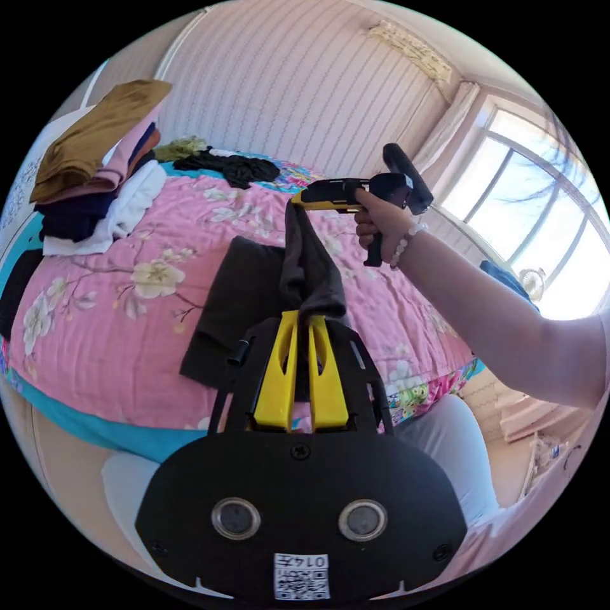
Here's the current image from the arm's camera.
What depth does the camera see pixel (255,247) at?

35.2 cm.

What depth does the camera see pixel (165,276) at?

23.8 cm.

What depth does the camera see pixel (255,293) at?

28.5 cm.

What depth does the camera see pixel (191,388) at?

18.0 cm.

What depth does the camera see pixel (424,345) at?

39.7 cm.

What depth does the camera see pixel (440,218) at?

141.6 cm.

